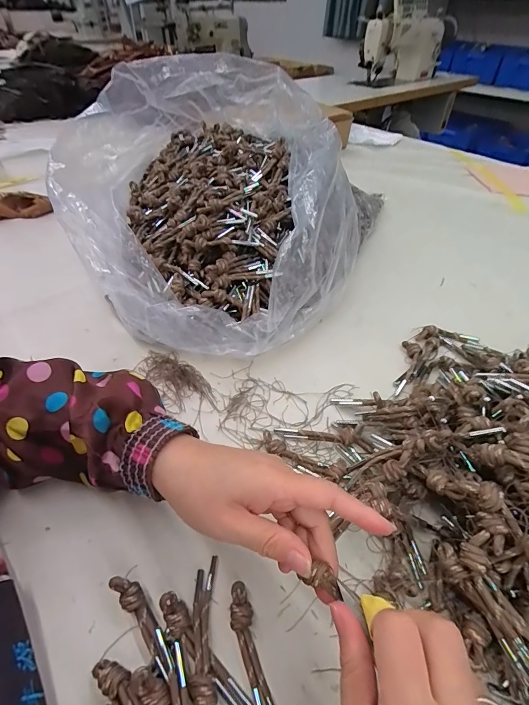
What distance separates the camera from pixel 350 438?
341 mm

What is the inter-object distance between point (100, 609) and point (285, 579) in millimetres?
137

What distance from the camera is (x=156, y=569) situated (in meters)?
0.269

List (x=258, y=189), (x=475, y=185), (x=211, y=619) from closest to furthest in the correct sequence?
(x=211, y=619)
(x=258, y=189)
(x=475, y=185)

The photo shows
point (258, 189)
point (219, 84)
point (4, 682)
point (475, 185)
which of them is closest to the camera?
point (4, 682)

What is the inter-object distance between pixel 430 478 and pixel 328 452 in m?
0.098

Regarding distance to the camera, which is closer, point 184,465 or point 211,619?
point 184,465

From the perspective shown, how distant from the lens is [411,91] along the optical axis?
1.699 meters

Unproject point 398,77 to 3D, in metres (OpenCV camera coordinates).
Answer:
(0.661, -1.362, 1.821)

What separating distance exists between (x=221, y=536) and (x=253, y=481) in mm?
38

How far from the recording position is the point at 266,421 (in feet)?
1.209

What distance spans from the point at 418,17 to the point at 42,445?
7.339 feet

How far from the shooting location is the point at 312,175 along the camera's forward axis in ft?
1.410

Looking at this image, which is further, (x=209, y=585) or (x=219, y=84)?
(x=219, y=84)

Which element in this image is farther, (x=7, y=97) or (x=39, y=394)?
(x=7, y=97)

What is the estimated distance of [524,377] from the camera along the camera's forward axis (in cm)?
33.8

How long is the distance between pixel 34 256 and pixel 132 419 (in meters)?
0.581

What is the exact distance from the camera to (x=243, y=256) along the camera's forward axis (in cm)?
46.1

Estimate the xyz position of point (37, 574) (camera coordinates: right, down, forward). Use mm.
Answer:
(-174, 170, 263)

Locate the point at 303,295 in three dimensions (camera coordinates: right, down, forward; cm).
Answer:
(4.5, -6.6, 41.8)

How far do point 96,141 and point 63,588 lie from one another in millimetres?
646

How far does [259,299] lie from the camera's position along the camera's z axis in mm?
455

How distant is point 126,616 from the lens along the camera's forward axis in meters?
0.247
